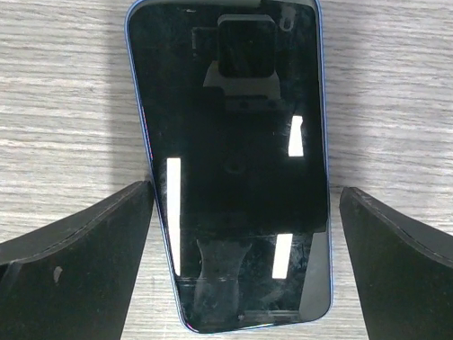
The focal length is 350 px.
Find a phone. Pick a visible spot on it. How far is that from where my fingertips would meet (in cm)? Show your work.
Where the fingertips would meet: pixel (244, 192), depth ≈ 14.9 cm
Phone: pixel (226, 59), depth ≈ 12.7 cm
Ahead = object depth − fingertip depth = 12.7 − 14.9 = -2.2 cm
Right of the fingertips ≈ -0.6 cm
Down from the fingertips ≈ -5.0 cm
Distance = √(ahead² + right² + down²) = √((-2.2)² + (-0.6)² + (-5.0)²) = 5.5 cm
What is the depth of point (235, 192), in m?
0.14
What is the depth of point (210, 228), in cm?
14.6
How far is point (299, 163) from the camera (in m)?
0.14
